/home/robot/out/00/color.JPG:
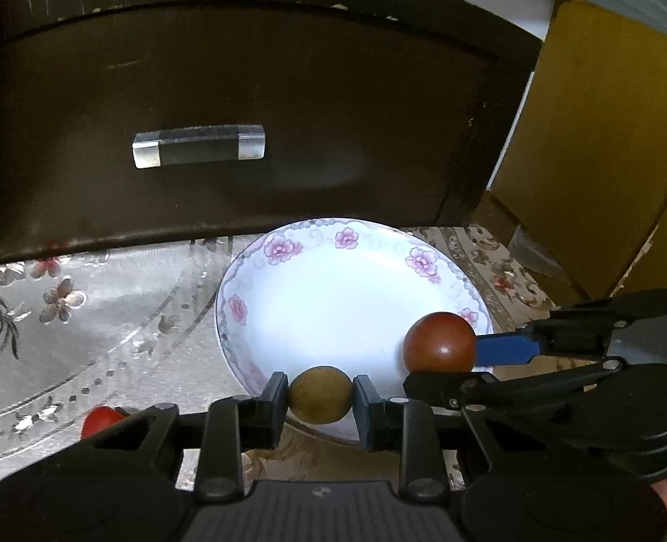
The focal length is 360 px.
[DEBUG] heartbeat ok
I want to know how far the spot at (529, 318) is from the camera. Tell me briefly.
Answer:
About 27.9 centimeters.
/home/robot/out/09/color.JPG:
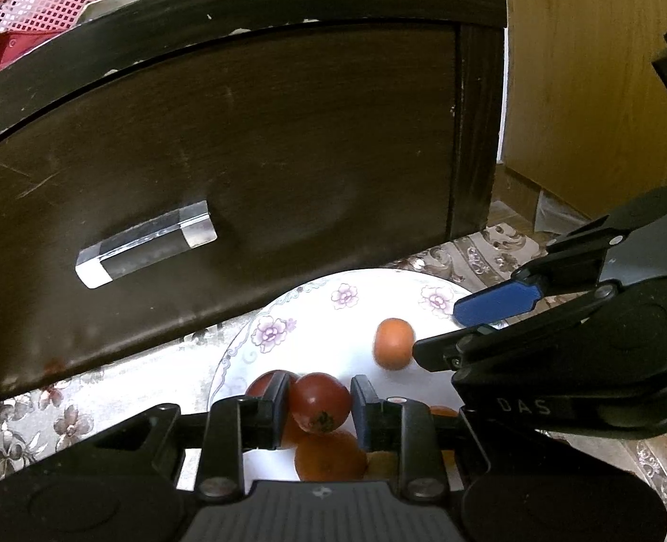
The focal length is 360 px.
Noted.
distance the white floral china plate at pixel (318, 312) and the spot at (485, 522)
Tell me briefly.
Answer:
Somewhere around 19.2 centimeters.
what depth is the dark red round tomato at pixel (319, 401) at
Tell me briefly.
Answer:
About 13.4 centimeters.
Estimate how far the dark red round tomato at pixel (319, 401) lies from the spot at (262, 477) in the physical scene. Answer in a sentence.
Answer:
That's roughly 6.5 centimeters.
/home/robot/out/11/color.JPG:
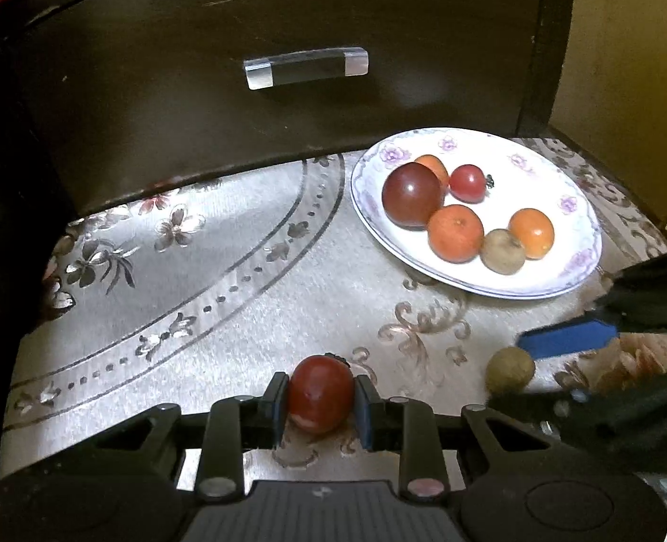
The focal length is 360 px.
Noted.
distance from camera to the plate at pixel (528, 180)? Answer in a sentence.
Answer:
I'd say 25.4 centimeters.
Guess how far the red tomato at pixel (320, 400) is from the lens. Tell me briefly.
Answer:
Approximately 13.5 centimeters.
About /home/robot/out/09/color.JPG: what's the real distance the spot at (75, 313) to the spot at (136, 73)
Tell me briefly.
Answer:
Just about 16.4 centimeters.
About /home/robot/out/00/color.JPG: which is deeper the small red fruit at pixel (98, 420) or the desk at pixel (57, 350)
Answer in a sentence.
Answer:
I'd go with the desk.
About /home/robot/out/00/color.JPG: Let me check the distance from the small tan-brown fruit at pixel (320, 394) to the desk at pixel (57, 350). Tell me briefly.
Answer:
~18.7 centimeters
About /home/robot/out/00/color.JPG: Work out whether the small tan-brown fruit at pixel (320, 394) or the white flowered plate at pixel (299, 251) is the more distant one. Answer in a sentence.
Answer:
It would be the white flowered plate.
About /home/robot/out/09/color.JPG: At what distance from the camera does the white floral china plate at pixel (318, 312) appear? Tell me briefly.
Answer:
23.2 centimeters, roughly.
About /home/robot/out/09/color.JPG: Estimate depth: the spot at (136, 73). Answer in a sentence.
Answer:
Its depth is about 13.7 centimeters.
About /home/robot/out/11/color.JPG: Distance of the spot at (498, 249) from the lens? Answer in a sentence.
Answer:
It's 19.3 centimeters away.
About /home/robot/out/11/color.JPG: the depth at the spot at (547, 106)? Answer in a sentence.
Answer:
The camera is 30.1 centimeters from the spot at (547, 106).
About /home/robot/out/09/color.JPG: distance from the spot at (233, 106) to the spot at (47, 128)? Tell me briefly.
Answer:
About 10.5 centimeters, straight-line.
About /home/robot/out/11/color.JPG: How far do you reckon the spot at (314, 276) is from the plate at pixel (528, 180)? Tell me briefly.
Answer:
Looks like 19.4 centimeters.
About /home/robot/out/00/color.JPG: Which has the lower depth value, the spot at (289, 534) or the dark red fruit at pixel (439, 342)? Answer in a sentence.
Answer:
Pretty sure it's the spot at (289, 534).
